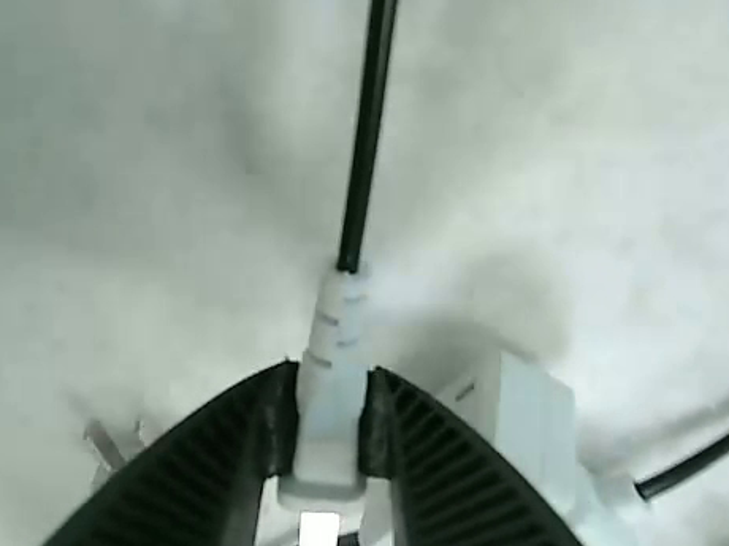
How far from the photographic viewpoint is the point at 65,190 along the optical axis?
0.131 metres

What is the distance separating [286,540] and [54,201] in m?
0.107

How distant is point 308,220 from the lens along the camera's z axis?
130mm

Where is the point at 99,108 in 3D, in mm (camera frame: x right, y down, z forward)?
(-44, -27, 121)

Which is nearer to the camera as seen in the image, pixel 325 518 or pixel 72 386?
pixel 325 518

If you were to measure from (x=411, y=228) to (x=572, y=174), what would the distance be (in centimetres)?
2.9

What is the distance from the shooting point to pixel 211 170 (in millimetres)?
126

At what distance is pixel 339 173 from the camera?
124 mm

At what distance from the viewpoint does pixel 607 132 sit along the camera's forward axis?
0.377ft

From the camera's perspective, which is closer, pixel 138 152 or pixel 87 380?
pixel 138 152

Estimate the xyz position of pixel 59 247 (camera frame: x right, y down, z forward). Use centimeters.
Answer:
(-5.9, -0.5, 13.9)

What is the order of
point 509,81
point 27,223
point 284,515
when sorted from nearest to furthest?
point 509,81 < point 27,223 < point 284,515

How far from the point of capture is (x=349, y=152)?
4.78 inches

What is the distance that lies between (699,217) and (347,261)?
61mm

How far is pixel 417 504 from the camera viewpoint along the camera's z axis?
0.099 metres

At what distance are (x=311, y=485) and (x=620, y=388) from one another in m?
0.067

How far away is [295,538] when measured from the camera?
0.187 metres

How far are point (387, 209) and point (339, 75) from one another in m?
0.025

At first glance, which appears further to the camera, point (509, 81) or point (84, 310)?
point (84, 310)

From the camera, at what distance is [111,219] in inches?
5.28

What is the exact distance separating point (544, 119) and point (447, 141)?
0.051ft

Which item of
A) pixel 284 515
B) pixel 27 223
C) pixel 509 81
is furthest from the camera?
pixel 284 515

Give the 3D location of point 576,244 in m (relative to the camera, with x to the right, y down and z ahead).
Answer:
(0.038, -0.005, 0.128)
